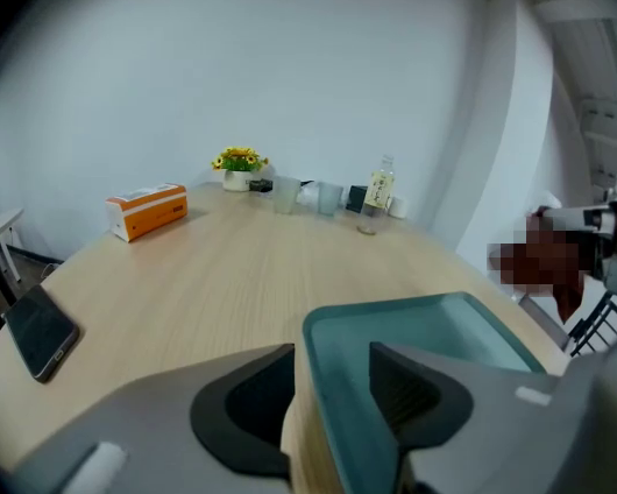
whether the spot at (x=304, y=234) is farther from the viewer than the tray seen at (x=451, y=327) Yes.
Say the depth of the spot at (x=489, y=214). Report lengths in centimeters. 72.5 centimeters.
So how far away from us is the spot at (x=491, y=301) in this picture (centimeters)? 26.6 centimeters.
